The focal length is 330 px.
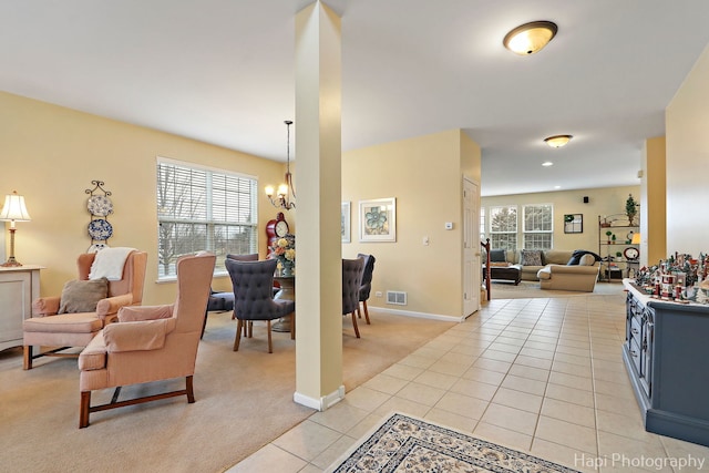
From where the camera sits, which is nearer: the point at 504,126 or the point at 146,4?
the point at 146,4

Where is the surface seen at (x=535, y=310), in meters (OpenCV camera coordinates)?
(2.98, 1.22, 5.45)

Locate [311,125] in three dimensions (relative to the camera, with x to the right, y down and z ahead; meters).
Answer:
(-0.29, -0.76, 2.27)

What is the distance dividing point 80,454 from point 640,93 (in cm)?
554

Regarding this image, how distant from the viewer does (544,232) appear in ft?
34.3

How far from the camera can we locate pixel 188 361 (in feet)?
7.76

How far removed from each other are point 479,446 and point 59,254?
4.65 metres

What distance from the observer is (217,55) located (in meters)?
2.82

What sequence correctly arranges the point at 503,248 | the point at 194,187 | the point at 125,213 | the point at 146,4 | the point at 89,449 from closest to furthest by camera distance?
the point at 89,449
the point at 146,4
the point at 125,213
the point at 194,187
the point at 503,248

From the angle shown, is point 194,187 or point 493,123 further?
point 194,187

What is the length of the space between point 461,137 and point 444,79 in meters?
1.60

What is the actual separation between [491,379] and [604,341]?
200cm

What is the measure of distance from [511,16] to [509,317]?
4025mm

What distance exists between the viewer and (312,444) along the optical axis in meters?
1.87

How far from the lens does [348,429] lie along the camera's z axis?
201cm

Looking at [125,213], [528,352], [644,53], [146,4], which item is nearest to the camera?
[146,4]

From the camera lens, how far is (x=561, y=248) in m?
10.2

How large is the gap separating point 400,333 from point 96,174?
426cm

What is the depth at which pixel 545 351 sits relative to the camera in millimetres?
3443

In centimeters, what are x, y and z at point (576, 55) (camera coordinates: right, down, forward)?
(189, -153, 281)

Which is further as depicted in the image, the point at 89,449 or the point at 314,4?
the point at 314,4

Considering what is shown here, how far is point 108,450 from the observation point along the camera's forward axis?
1805mm

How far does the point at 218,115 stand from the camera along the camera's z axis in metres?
4.14
